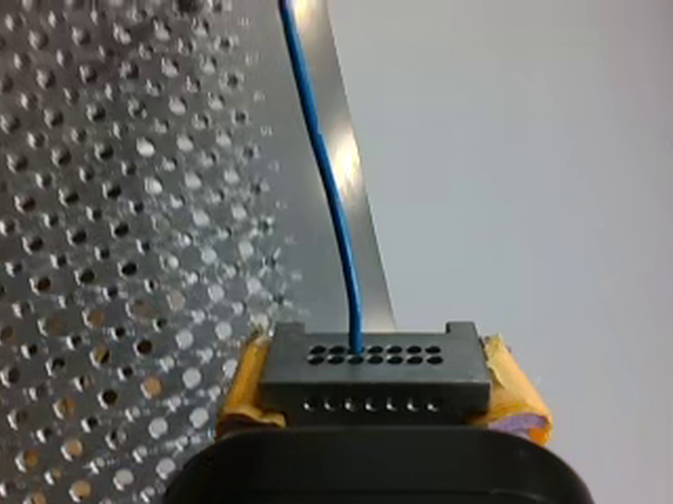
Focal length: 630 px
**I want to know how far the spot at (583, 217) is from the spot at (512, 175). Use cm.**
Going straight from the spot at (583, 217) to the spot at (512, 175) covers 15.8 cm.

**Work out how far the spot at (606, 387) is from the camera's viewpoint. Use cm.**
The camera is separated from the spot at (606, 387) by 107.3 cm.

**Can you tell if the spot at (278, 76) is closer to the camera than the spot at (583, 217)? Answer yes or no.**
Yes

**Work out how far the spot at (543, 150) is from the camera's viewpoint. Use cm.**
Along the camera's viewing axis, the spot at (543, 150) is 109.8 cm out.

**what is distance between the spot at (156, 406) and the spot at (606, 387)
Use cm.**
The actual distance between the spot at (156, 406) and the spot at (606, 387) is close to 95.2 cm.

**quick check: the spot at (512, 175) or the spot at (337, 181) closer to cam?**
Looking at the spot at (512, 175) and the spot at (337, 181), the camera sits closer to the spot at (337, 181).

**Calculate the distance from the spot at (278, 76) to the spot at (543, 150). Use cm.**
The real-world distance between the spot at (278, 76) and the spot at (543, 150) is approximately 84.6 cm.

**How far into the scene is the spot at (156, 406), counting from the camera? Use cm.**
Relative to the camera, the spot at (156, 406) sits at a depth of 31.6 cm.

